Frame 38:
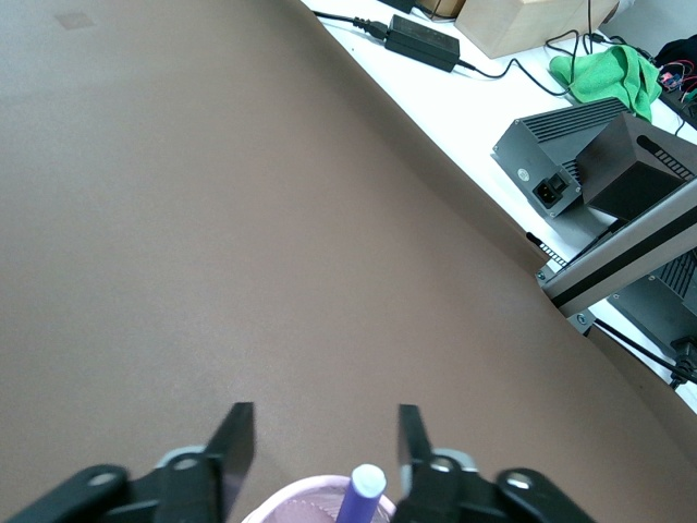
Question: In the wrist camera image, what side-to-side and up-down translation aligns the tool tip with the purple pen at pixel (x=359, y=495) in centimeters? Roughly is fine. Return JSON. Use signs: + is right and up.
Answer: {"right_cm": 1, "up_cm": -2}

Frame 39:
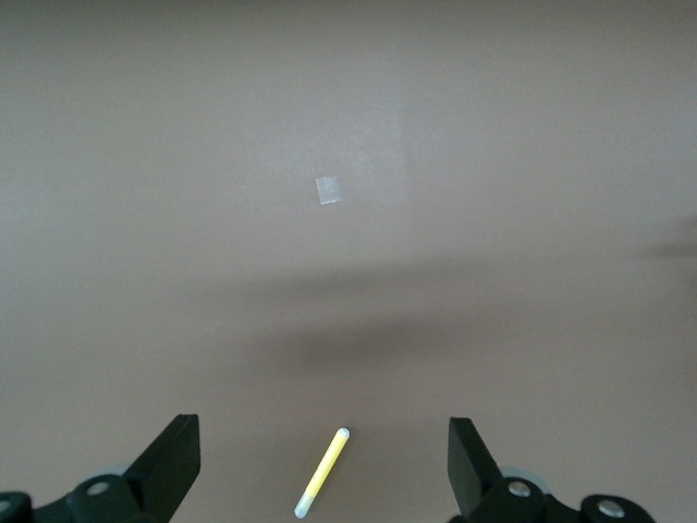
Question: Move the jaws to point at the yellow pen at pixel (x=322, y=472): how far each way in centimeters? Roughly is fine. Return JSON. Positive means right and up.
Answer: {"right_cm": -3, "up_cm": -23}

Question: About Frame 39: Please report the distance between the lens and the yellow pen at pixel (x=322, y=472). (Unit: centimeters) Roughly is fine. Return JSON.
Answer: {"answer_cm": 53}

